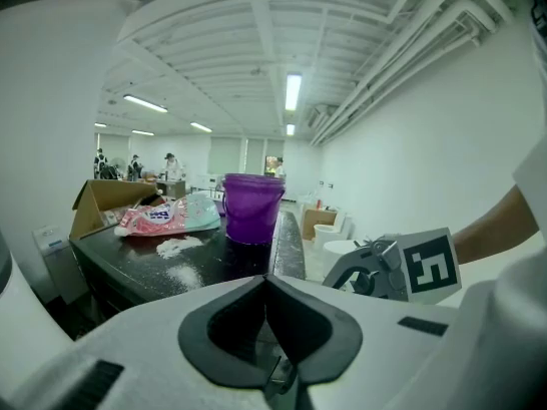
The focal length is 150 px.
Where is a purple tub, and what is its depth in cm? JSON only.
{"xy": [252, 208], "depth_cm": 34.5}
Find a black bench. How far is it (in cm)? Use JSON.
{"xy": [134, 271], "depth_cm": 20.4}
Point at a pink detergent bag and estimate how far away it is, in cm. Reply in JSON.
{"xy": [165, 217], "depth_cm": 35.1}
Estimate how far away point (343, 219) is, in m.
2.41
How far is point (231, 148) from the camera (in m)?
4.82
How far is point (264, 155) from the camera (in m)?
4.71
